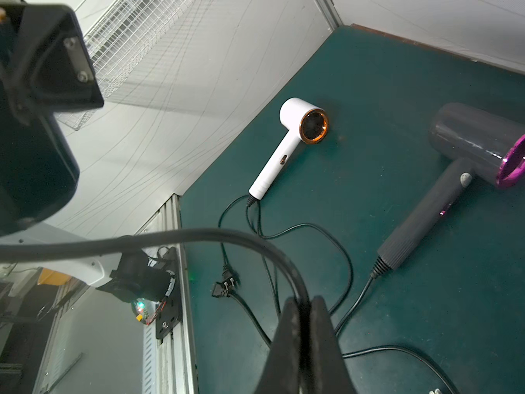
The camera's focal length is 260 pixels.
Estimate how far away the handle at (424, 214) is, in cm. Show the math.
Real size ≈ 16.8 cm
Opposite edges: (384, 263), (469, 162)
Size in pixels = √((469 − 384)² + (263 − 162)²) = 132 px
Distance from the camera = focal length × real size ÷ size in pixels = 260 × 16.8 ÷ 132 = 33.1 cm
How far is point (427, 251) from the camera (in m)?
0.36
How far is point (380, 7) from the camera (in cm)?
62.8
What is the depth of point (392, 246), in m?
0.36
